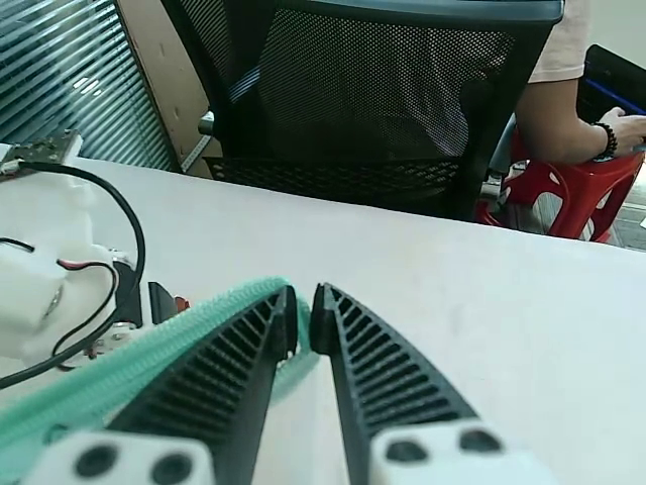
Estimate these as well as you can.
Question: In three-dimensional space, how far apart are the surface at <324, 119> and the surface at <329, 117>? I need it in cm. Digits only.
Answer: 0.9

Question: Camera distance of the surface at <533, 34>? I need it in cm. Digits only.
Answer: 48.8

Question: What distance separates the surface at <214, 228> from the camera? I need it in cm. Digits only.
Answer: 41.8

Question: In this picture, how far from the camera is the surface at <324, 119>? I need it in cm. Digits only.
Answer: 62.8

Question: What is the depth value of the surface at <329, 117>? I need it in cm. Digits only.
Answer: 62.3

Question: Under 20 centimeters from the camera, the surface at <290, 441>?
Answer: No

